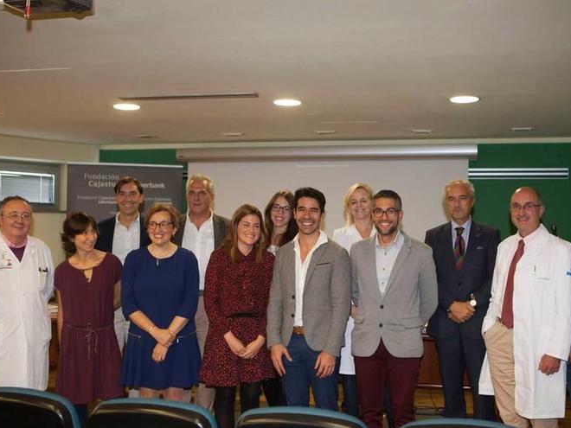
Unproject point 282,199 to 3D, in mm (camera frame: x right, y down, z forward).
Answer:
(-17, -86, 4028)

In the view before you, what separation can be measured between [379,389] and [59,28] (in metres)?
2.47

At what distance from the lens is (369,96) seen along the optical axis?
5092mm

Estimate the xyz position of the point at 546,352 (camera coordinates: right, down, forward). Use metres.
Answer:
(1.28, 0.68, 3.34)

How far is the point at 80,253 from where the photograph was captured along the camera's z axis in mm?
3910

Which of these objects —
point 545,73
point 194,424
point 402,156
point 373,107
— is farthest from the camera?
point 402,156

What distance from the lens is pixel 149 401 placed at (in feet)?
6.85

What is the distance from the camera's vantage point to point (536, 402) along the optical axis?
339 centimetres

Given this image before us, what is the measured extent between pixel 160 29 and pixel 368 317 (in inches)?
71.1

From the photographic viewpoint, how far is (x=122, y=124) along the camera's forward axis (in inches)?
265

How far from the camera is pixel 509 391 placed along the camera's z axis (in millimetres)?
3540

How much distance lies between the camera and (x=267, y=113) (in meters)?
5.92

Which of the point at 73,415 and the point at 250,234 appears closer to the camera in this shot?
the point at 73,415

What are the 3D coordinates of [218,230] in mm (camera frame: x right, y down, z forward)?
(-427, 105, 4412)

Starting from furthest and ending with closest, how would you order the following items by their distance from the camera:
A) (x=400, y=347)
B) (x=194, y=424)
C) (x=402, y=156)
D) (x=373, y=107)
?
(x=402, y=156), (x=373, y=107), (x=400, y=347), (x=194, y=424)

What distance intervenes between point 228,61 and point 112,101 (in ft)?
5.57

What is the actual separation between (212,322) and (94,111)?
310 centimetres

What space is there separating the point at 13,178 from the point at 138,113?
265 cm

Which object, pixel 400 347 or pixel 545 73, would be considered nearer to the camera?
pixel 400 347

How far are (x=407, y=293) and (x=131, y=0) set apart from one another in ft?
6.36

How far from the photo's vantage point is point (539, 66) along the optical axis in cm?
411

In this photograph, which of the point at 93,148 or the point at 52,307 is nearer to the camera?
the point at 52,307

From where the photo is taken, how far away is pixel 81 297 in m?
3.80
